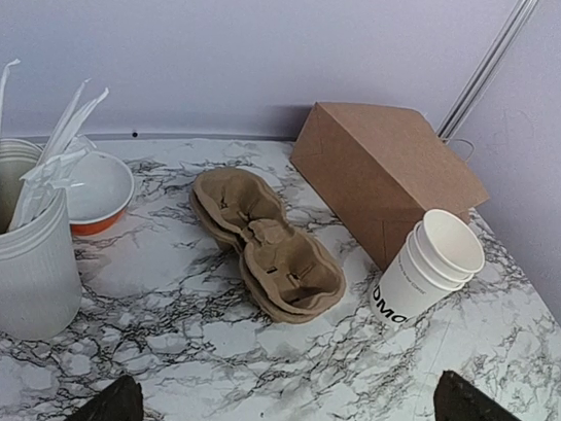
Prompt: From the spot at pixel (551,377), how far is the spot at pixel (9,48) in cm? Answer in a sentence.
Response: The segment joining the spot at pixel (551,377) and the spot at pixel (9,48) has a length of 100.2 cm.

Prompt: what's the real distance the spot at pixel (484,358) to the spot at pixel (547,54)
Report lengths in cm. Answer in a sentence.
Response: Measured point to point, the spot at pixel (484,358) and the spot at pixel (547,54) are 68.7 cm apart.

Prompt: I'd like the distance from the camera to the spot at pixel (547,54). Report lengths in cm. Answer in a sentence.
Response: Along the camera's viewing axis, the spot at pixel (547,54) is 58.9 cm out.

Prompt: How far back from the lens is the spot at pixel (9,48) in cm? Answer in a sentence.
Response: The camera is separated from the spot at pixel (9,48) by 34.1 cm.

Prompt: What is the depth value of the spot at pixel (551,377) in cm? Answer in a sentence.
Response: The camera sees the spot at pixel (551,377) at a depth of 43.8 cm.

